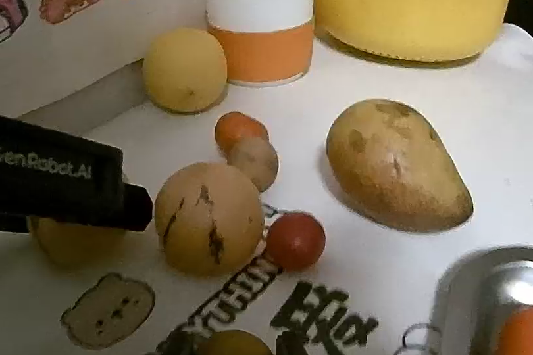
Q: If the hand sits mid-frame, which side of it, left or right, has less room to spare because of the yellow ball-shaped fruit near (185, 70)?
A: left
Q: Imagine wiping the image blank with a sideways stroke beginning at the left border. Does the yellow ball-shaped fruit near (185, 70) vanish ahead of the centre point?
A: yes
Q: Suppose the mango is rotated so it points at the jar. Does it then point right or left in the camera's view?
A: left
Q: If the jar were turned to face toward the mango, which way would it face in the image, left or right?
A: right
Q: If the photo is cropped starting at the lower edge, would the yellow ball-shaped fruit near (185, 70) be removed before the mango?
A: no
